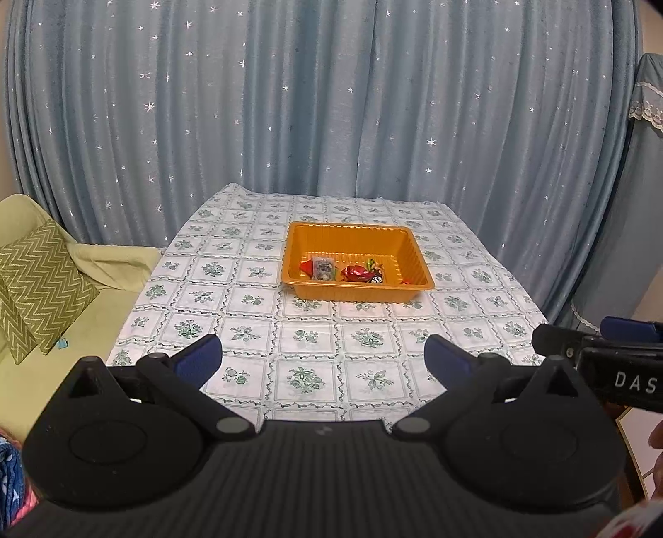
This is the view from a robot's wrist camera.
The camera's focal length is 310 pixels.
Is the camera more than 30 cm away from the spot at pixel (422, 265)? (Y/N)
Y.
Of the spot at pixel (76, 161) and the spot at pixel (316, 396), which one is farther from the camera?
The spot at pixel (76, 161).
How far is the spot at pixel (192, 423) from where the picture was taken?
6.1 cm.
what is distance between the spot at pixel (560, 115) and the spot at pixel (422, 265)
105.2 cm.
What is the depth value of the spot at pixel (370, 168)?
101.4 cm.
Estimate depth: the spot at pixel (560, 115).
89.3 cm.
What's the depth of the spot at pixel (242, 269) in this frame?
64.0 cm.
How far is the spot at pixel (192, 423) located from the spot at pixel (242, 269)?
59.6 cm.
